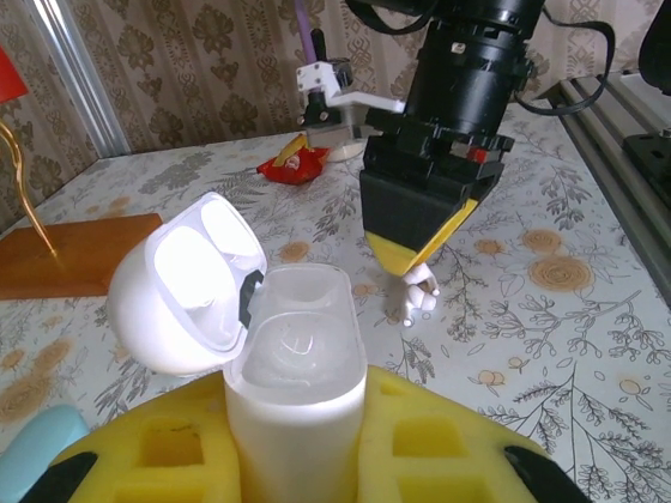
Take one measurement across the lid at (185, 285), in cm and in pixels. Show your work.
Real span: about 2.2 cm
Edge pixels: (148, 236), (238, 355)
Apparent span = sqrt((238 - 148)^2 + (355 - 236)^2) = 149 px
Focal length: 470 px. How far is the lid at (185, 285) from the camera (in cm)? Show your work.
Distance from the camera = focal length * real span / apparent span = 470 * 2.2 / 149 = 6.9 cm
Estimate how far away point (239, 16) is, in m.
0.681
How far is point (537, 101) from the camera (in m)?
0.583
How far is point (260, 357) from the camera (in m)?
0.069
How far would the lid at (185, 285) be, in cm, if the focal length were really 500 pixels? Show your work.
Distance from the camera = focal length * real span / apparent span = 500 * 2.2 / 149 = 7.4 cm
